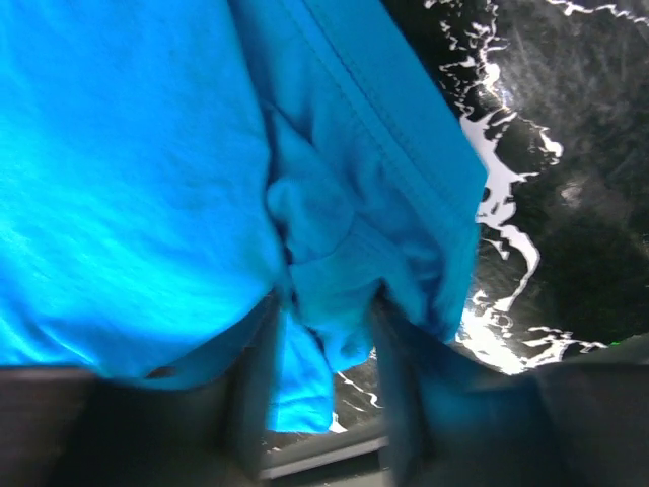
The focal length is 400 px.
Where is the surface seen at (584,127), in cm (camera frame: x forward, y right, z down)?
(10.5, 6.9, -3.2)

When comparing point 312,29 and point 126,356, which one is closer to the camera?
point 312,29

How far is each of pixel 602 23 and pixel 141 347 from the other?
193 mm

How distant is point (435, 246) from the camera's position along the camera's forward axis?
11.8cm

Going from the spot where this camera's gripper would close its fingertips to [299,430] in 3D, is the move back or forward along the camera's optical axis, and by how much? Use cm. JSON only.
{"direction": "forward", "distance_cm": 2.6}

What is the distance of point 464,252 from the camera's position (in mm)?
119

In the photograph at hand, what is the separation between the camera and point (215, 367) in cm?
7.7

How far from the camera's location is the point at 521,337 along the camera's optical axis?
15.3 cm

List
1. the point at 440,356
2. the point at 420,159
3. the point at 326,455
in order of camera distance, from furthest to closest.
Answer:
the point at 326,455 → the point at 420,159 → the point at 440,356

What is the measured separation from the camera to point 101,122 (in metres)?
0.114

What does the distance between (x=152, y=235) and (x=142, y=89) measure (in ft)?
0.162

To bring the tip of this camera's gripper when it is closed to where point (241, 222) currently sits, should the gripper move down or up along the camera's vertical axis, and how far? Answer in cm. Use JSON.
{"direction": "up", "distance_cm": 2.7}

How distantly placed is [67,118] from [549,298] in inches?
6.54

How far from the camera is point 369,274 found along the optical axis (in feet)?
0.404

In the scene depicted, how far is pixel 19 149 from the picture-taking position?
12.2cm

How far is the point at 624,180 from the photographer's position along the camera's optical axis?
0.366 ft

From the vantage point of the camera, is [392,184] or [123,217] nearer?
[392,184]

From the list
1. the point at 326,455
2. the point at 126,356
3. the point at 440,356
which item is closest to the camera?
the point at 440,356

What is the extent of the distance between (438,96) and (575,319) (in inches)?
3.86

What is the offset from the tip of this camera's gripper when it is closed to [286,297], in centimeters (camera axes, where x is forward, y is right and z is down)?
(-1.4, -1.3, -0.2)

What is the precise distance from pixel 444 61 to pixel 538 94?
26mm

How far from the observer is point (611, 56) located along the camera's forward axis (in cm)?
9.5

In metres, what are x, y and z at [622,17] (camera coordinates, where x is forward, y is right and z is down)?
(0.091, 0.068, -0.053)

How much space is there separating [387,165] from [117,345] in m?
0.144

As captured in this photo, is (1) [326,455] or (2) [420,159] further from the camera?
(1) [326,455]

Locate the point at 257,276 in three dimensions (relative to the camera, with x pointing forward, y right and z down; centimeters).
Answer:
(13.6, -2.4, 1.0)

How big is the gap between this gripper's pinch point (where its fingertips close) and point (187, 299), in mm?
52
